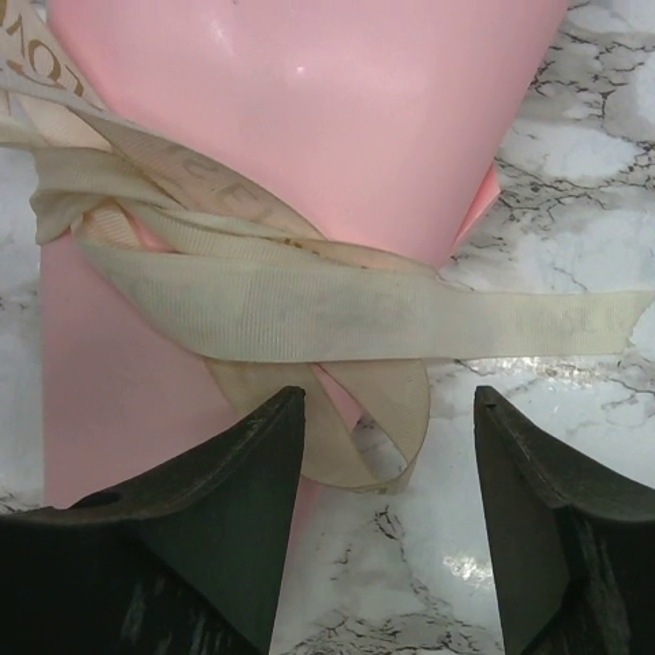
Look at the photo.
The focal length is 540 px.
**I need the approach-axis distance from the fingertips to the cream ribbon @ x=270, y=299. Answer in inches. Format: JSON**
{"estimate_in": 0.5}

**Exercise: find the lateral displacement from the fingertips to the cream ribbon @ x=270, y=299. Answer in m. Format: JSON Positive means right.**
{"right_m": -0.029}

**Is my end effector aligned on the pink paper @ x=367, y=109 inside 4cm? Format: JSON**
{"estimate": false}

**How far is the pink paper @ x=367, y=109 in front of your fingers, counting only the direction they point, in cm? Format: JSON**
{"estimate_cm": 6.4}

